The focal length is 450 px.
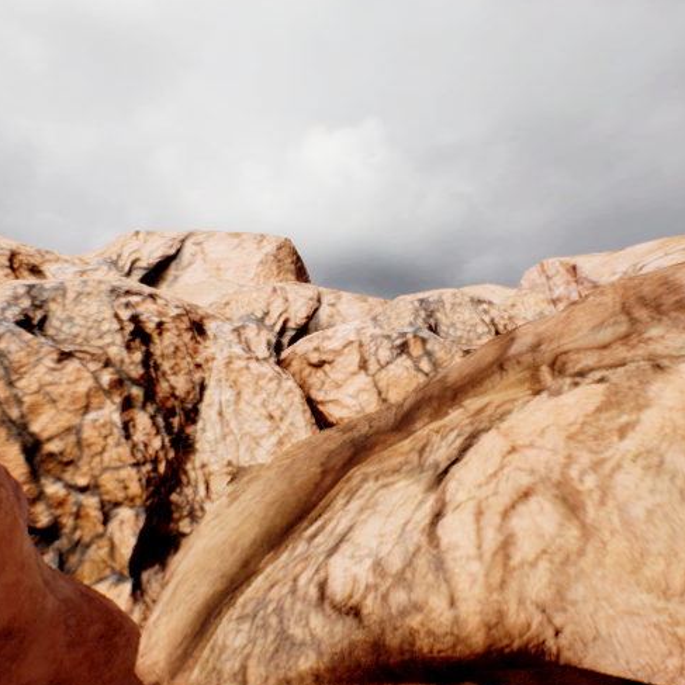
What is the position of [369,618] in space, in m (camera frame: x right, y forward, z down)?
(0.28, 4.54, 2.70)

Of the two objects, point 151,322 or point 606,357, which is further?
point 151,322

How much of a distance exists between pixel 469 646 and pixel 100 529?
26062 millimetres

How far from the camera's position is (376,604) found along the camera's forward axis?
4468mm

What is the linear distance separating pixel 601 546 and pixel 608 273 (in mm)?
45534

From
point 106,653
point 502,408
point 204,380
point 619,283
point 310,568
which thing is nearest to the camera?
point 310,568

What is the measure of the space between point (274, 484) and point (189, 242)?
70.9m

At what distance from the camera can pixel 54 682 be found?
8.16 meters

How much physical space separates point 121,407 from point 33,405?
407cm

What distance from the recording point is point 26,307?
2739cm

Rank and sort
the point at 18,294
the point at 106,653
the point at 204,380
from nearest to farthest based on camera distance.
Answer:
the point at 106,653, the point at 18,294, the point at 204,380

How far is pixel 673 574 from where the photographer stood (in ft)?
11.2

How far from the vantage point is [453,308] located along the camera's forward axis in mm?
40566

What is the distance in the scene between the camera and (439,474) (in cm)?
600

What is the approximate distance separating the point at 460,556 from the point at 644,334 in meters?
4.86

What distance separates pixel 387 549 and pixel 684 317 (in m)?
5.60

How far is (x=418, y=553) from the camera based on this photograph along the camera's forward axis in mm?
4186

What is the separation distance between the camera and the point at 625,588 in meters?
3.42

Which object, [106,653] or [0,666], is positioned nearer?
[0,666]

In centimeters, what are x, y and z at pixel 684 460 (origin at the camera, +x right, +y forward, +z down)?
(297, 375, 103)

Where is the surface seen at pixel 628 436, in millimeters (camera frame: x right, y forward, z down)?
(2634, 4003, 866)

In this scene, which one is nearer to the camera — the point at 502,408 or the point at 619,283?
the point at 502,408

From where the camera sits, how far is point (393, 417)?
943 cm
